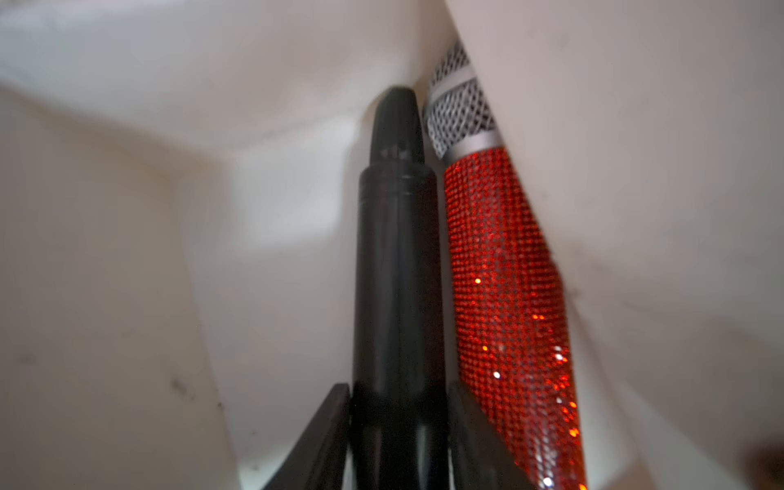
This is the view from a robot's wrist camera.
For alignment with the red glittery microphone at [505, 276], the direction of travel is right.
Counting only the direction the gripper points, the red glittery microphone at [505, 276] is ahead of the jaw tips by 12 mm.
